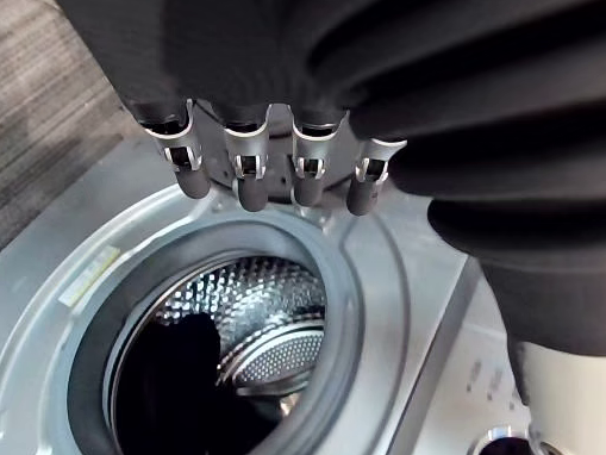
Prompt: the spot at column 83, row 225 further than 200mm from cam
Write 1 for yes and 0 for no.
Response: 1

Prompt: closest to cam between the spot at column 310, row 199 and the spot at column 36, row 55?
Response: spot at column 310, row 199

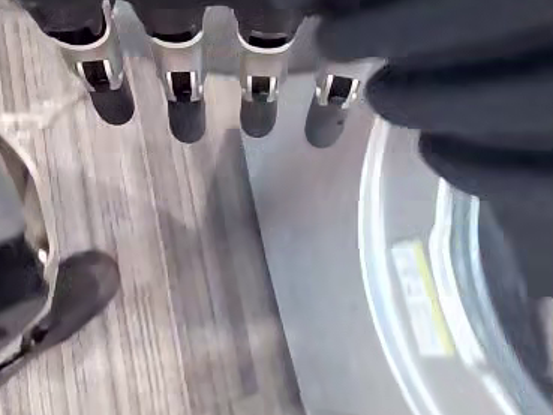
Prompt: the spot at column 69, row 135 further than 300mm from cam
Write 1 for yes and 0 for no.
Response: 1

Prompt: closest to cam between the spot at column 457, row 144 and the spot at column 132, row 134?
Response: spot at column 457, row 144

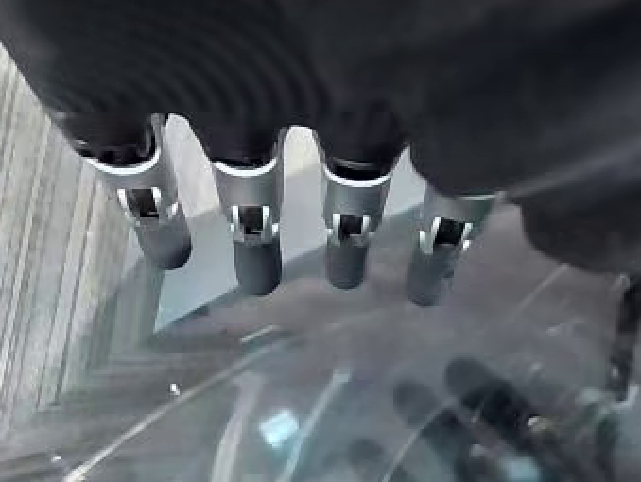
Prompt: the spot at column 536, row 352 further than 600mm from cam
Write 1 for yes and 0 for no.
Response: 0

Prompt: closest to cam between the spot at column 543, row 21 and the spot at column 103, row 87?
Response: spot at column 543, row 21

